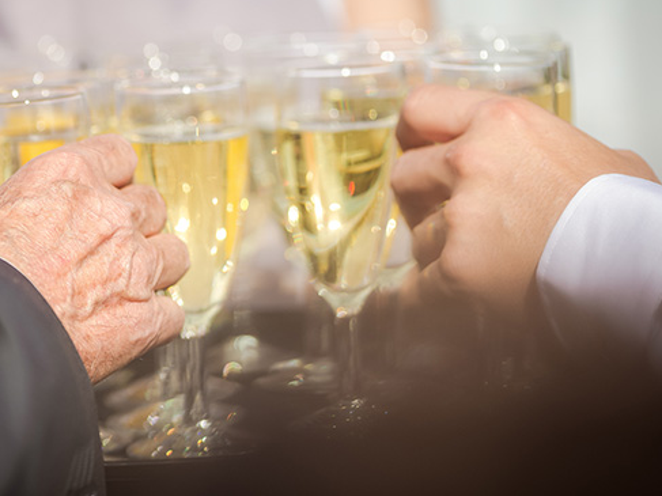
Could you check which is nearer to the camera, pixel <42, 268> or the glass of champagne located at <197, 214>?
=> pixel <42, 268>
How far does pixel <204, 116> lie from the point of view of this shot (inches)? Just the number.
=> 21.7
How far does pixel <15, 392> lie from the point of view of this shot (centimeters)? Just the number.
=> 38.2
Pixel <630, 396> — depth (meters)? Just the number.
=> 0.491
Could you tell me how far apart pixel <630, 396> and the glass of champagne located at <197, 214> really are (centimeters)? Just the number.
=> 20.1
